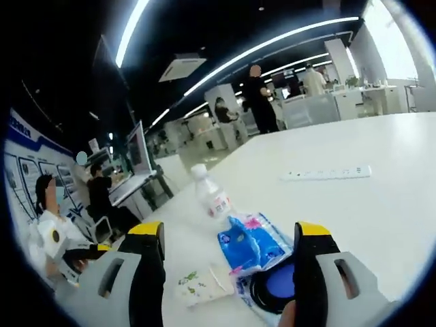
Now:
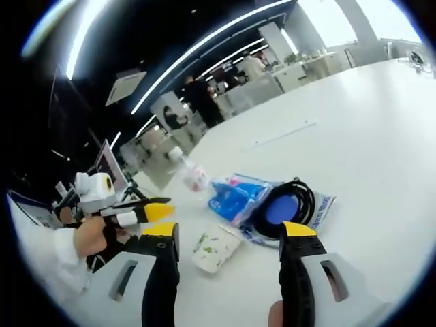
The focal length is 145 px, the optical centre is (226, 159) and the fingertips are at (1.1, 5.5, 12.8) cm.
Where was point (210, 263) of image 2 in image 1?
[189, 301]
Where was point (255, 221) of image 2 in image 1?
[255, 283]
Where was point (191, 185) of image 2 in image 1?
[207, 209]
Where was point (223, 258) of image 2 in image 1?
[205, 301]
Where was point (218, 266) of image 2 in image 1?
[196, 305]
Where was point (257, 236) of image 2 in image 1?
[248, 294]
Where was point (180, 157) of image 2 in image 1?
[202, 176]
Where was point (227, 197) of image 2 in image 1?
[238, 241]
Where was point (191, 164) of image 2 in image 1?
[213, 188]
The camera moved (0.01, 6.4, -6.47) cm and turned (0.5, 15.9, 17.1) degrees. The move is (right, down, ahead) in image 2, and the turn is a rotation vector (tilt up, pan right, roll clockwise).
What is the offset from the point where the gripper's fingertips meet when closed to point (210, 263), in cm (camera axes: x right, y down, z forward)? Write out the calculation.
Same point in image 1: (189, 301)
Lens distortion: too large to triangulate
Depth by eye: about 18.3 cm
Right of the camera: about -2.4 cm
Down from the camera: about 16.4 cm
Offset = (right, down, depth) - fingertips = (-2.4, 16.4, 18.3) - (1.1, 5.5, 12.8) = (-3.5, 10.9, 5.5) cm
Between the fingers? no
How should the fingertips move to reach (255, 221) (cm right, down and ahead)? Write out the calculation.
Same point in image 1: (255, 283)
Lens distortion: too large to triangulate
Depth by eye: about 23.2 cm
Right of the camera: about 5.2 cm
Down from the camera: about 10.8 cm
Offset = (right, down, depth) - fingertips = (5.2, 10.8, 23.2) - (1.1, 5.5, 12.8) = (4.1, 5.3, 10.4) cm
Between the fingers? no
